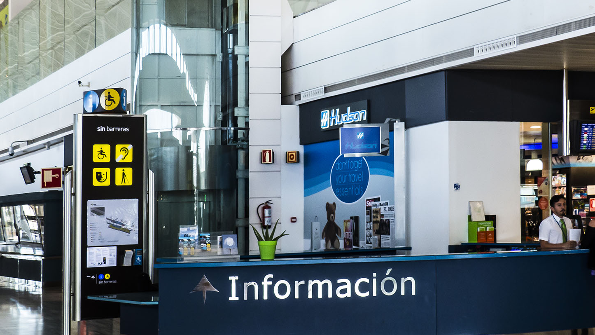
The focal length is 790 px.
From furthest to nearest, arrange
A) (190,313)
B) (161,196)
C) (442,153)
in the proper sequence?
(161,196)
(442,153)
(190,313)

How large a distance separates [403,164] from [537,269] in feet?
11.2

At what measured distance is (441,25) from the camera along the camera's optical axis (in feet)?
32.0

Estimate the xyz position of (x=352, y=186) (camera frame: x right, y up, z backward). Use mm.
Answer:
(843, -291, -12234)

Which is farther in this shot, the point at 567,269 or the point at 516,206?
the point at 516,206

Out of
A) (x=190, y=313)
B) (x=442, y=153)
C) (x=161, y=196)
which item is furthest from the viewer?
(x=161, y=196)

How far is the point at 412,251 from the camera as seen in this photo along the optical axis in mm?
10670

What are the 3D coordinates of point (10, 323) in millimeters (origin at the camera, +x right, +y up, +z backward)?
(-3587, -1942, -9931)

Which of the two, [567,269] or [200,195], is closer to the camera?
[567,269]

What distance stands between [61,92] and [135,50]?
5808 mm

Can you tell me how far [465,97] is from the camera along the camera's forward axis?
32.9 ft

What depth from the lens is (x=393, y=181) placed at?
36.7 ft

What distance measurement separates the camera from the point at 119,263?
28.0 ft

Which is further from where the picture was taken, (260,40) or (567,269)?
(260,40)

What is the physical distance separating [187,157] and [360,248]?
10.2ft

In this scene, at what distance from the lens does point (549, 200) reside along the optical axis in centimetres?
1007

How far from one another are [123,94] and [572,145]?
5.61m

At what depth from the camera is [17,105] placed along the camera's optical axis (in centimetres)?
2125

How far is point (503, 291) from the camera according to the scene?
7438mm

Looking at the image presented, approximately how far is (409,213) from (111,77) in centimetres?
729

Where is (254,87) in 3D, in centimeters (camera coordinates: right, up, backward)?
(-71, 131, -1308)

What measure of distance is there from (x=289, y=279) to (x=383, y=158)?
4577 millimetres

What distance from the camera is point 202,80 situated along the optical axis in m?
12.7
